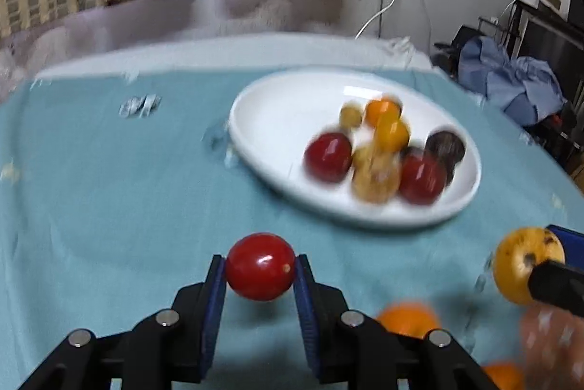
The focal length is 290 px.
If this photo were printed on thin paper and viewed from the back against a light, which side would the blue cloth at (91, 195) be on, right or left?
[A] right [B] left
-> [A] right
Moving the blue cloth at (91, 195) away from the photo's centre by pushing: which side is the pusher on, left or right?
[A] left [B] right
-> [B] right
